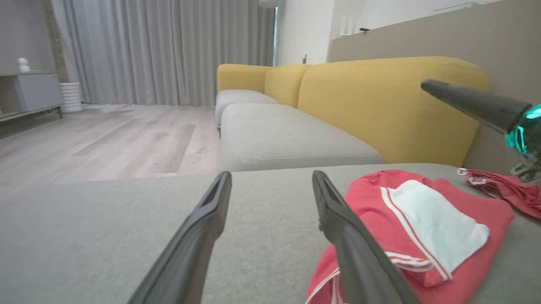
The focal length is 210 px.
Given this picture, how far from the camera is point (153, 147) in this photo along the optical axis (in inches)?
60.52

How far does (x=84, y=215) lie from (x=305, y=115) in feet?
3.514

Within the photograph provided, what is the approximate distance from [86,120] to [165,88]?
51.48 inches

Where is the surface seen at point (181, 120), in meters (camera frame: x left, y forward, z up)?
(1.019, 2.366, 0.465)

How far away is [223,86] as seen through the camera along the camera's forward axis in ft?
8.662

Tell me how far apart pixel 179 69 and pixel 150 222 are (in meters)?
3.452

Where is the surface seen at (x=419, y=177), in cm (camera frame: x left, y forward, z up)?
(-25.4, 34.5, -3.0)

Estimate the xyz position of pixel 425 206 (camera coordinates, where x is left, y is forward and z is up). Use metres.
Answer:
(-0.216, 0.281, -0.064)

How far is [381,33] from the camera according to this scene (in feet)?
3.822

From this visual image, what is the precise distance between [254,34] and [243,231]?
356.7cm

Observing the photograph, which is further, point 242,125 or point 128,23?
point 128,23

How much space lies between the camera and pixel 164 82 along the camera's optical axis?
3148 mm

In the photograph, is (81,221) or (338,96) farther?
(338,96)

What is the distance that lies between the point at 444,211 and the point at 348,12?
191.3cm

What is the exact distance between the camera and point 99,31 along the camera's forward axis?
2726 mm

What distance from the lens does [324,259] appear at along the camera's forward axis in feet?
0.648

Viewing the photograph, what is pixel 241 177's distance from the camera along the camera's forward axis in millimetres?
404

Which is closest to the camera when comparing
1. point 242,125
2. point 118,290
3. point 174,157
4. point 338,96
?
point 118,290

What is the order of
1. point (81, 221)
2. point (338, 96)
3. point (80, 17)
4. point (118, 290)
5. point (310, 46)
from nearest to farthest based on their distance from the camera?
point (118, 290)
point (81, 221)
point (338, 96)
point (310, 46)
point (80, 17)

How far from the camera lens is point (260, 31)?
3.169 metres

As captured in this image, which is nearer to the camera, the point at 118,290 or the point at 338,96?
the point at 118,290

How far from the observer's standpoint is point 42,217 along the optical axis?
271mm

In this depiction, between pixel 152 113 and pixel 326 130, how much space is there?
2509mm
